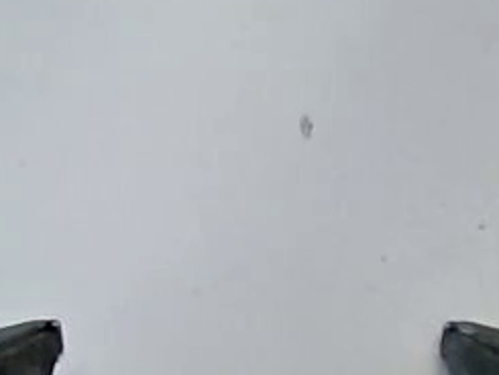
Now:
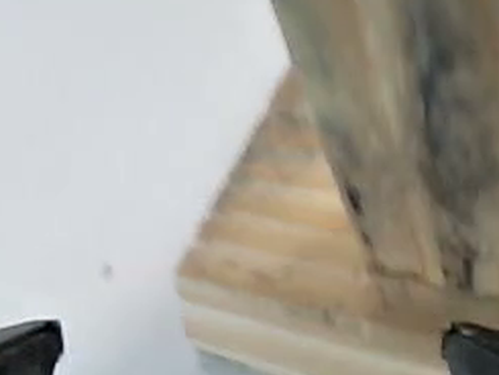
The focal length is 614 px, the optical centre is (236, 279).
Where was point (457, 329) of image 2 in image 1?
on the gripper
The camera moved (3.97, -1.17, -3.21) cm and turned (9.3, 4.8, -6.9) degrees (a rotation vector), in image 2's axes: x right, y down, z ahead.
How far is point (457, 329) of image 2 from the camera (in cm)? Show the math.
In image 1: it moves with the camera, so can't triangulate
Depth ≈ 8.5 cm
